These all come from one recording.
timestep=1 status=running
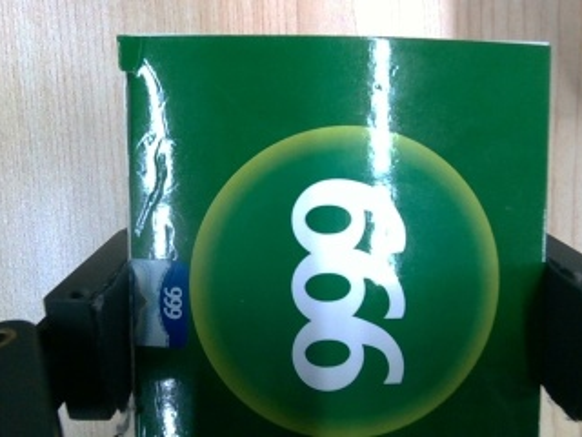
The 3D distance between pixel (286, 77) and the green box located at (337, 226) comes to 3 centimetres.
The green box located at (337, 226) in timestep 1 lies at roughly 7 centimetres from the camera.
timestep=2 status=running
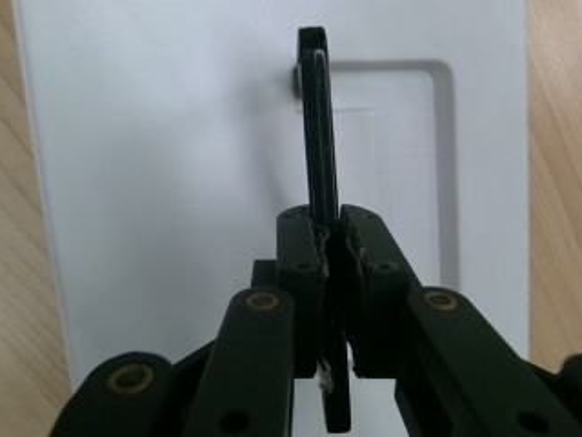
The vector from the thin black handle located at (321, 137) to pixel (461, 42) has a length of 12 centimetres.
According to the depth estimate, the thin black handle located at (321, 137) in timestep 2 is 9 centimetres from the camera.
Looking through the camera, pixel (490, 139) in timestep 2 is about 18 centimetres away.
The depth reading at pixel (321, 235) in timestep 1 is 7 centimetres.
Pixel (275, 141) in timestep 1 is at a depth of 7 centimetres.
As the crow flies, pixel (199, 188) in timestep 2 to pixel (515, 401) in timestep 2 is 13 centimetres.
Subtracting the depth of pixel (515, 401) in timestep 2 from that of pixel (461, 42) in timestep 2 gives 12 centimetres.
